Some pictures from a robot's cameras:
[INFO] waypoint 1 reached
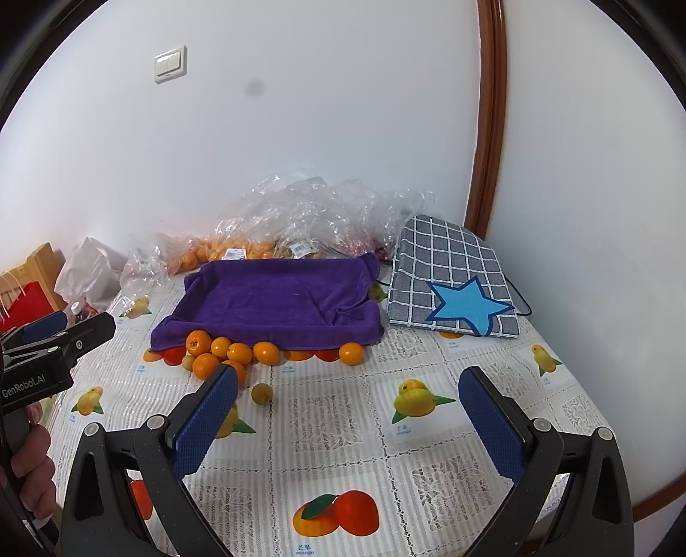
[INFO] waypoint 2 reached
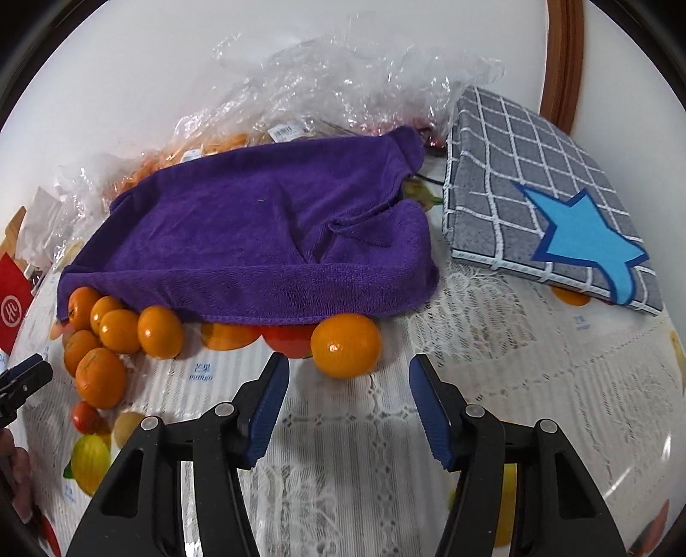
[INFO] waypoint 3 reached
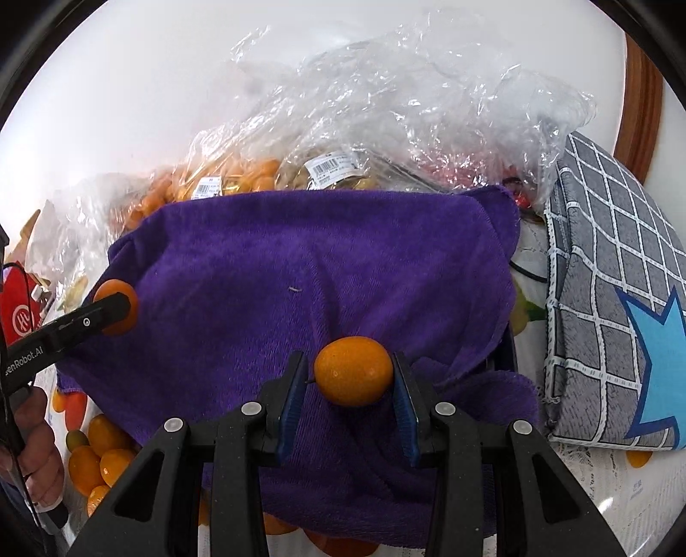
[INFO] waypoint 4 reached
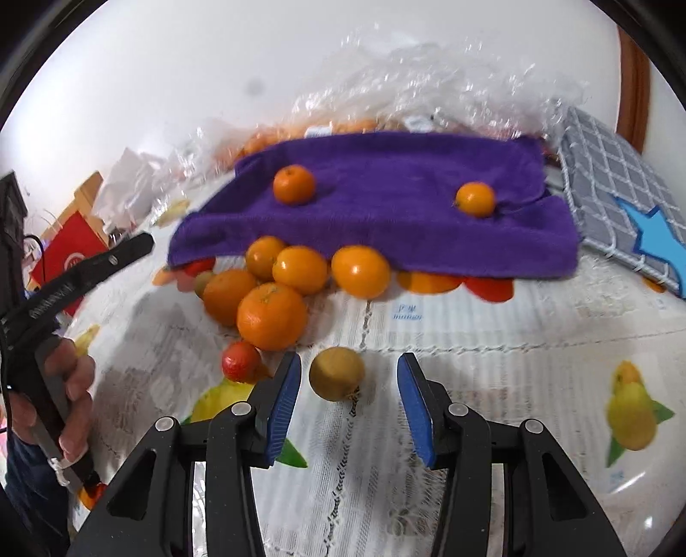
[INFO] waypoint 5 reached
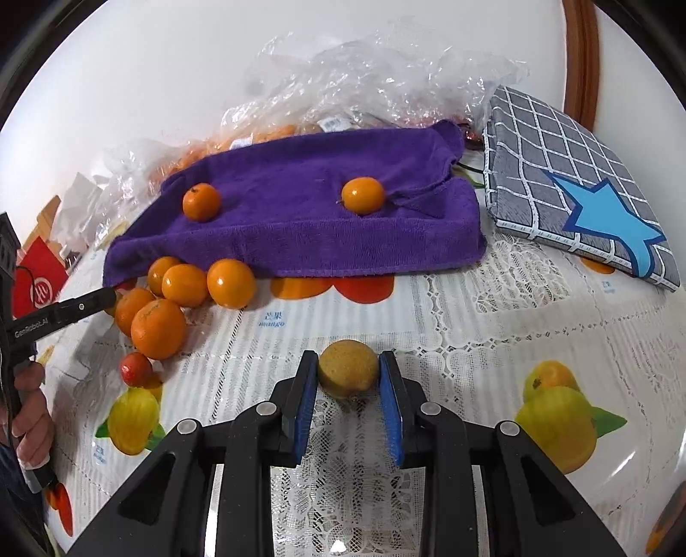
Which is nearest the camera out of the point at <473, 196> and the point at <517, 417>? point at <517, 417>
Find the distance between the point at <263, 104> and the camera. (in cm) 35.3
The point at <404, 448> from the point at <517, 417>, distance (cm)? 7.6
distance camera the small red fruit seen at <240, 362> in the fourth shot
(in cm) 12.8
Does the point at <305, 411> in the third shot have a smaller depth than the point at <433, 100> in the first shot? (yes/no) yes
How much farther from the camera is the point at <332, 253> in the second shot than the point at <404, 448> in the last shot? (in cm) 10.8
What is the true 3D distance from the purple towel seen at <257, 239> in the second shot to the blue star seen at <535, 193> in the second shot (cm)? 25.6
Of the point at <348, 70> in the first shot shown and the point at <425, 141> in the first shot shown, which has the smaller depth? point at <348, 70> in the first shot shown
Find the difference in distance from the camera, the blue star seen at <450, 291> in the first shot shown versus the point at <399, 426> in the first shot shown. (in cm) 18.8
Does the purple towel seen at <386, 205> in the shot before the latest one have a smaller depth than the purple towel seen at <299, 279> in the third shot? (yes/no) no
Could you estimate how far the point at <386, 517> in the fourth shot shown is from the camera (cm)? 8.3
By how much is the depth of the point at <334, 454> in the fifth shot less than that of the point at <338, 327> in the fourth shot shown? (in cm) 5.8
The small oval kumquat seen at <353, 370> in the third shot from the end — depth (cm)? 10.3
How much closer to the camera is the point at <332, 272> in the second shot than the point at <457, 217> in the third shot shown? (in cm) 5.0
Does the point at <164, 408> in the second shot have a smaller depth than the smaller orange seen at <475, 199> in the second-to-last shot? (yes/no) yes
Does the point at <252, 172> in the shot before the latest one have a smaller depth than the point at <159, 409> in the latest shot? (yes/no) no
